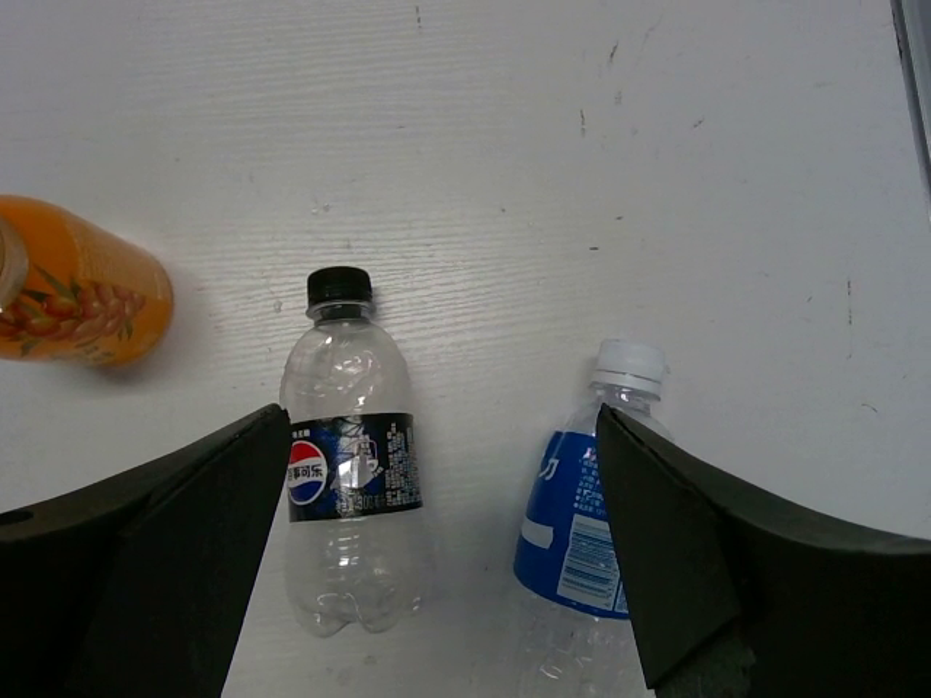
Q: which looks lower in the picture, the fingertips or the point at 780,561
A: The point at 780,561 is lower in the picture.
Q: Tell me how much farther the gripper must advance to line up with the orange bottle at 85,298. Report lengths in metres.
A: To be level with the orange bottle at 85,298, the gripper must still advance 0.070 metres.
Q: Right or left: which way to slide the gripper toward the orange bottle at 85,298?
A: To center on the orange bottle at 85,298, the arm must translate left.
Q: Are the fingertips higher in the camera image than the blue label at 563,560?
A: Yes.
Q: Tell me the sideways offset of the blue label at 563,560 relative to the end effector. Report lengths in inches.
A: Laterally, the blue label at 563,560 lies away from the gripper tips by 1.8 inches right.
